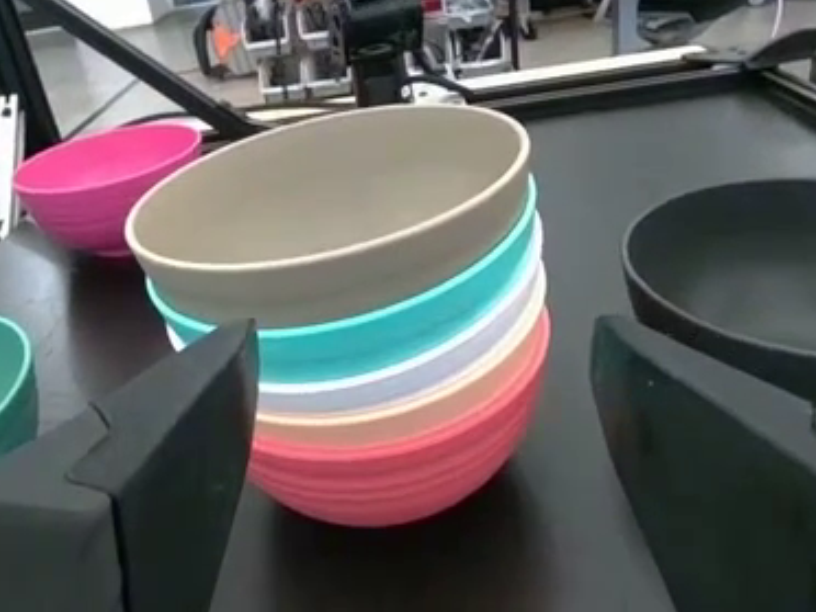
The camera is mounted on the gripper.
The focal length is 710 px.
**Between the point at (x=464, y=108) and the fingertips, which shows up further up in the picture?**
The point at (x=464, y=108) is further up in the picture.

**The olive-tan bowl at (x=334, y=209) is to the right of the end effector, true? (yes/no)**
No

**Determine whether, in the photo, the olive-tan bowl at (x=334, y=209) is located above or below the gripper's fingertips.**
The olive-tan bowl at (x=334, y=209) appears above the gripper's fingertips in the photo.

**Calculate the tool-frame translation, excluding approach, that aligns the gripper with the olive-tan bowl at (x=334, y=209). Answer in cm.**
It's 1.9 cm left and 5.5 cm down.

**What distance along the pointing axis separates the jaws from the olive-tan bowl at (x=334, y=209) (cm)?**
Around 22.3 cm to go.

